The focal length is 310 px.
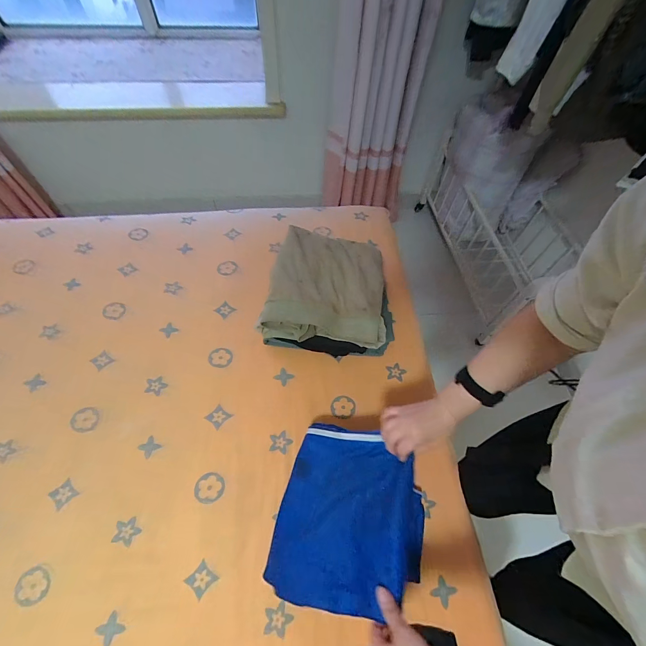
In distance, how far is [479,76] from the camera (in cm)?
133.2

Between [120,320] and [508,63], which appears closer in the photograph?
[120,320]

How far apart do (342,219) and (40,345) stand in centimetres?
91.9

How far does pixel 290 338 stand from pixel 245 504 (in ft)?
1.150

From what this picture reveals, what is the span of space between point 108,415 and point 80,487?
144 mm

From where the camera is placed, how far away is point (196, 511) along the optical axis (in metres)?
0.621

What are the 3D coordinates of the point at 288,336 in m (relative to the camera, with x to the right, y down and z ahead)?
(-0.078, 0.032, 0.714)

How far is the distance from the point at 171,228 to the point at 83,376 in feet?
1.702

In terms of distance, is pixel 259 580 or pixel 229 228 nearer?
pixel 259 580

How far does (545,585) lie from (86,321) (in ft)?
3.794

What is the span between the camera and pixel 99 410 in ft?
2.353

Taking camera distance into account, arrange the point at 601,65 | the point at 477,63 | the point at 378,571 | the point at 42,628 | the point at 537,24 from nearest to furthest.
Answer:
the point at 378,571 → the point at 42,628 → the point at 601,65 → the point at 537,24 → the point at 477,63

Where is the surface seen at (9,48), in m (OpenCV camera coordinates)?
(-1.535, -1.345, 1.535)

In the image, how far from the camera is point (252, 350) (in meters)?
0.804

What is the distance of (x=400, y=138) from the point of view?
4.285ft

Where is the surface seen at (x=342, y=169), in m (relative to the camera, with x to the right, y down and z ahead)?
(0.093, -0.736, 1.502)

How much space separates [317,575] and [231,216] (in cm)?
98.0

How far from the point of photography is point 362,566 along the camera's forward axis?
491 millimetres

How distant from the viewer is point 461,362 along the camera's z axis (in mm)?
1419

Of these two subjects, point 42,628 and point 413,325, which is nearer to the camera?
point 42,628

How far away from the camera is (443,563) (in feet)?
1.946

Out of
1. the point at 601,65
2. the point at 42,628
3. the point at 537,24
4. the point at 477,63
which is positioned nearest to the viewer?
the point at 42,628

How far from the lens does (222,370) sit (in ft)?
2.541
